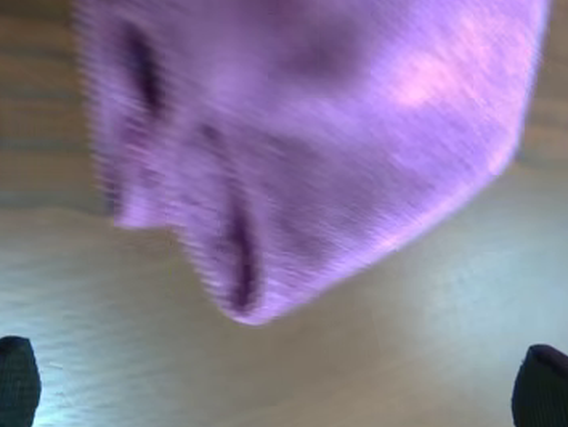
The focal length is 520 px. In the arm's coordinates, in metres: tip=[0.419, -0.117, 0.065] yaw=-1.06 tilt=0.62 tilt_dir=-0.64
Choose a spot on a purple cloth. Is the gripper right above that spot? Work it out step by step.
Purple cloth: at (308, 23)
Where the gripper would land: (133, 250)
Error right in the image ≈ 0.035 m
Error up in the image ≈ 0.064 m
Image right, in the arm's axes = (cos(yaw), sin(yaw)) = (cos(-1.06), sin(-1.06)) = (0.489, -0.872)
Image up, in the arm's axes = (-sin(yaw), cos(yaw)) = (0.872, 0.489)
Move = error right × image right + error up × image up = 0.035 × (0.489, -0.872) + 0.064 × (0.872, 0.489) = (0.073, 0.001) m
Target = tip + move = (0.419, -0.117) + (0.073, 0.001) = (0.492, -0.116) m
Length of the move = √(0.073² + 0.001²) = 0.073 m
Lined up (within 0.02 m)? 0.073 ≥ 0.02, so no
